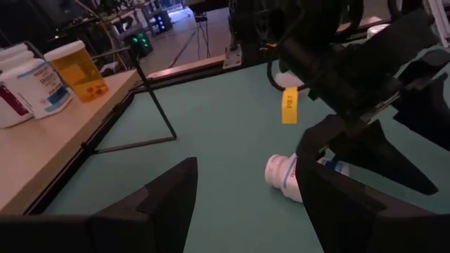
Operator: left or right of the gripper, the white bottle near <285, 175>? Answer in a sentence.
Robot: It's right for the white bottle near <285, 175>.
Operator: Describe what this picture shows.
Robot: A black robot arm reaches toward a white bottle lying on a green surface, with more bottles standing on a wooden ledge at the left.
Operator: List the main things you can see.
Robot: Bottles, black robot grippers, a green tabletop, a wooden surface, a yellow tag
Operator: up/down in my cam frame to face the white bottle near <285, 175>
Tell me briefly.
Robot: Down, in the image.
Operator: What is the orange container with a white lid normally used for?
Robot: Holding pills or medicine
